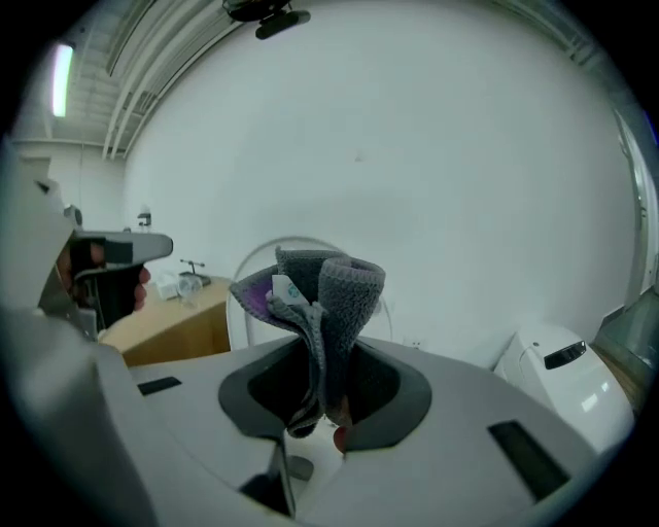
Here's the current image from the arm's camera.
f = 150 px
sensor-to-point column 413, row 283 distance ... 16.9 in
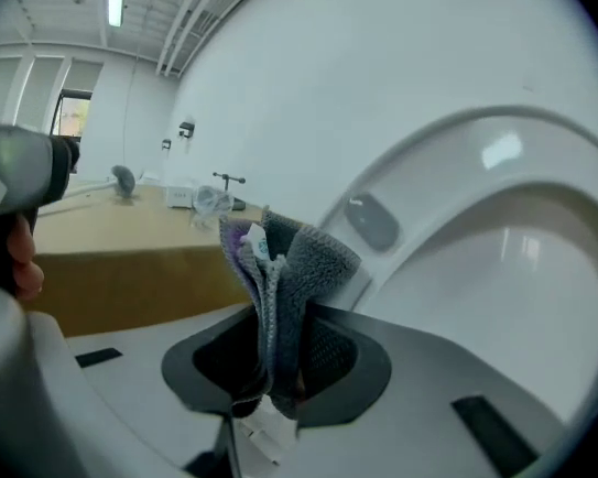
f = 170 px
sensor-to-point column 260, row 151 distance ... 19.0 in
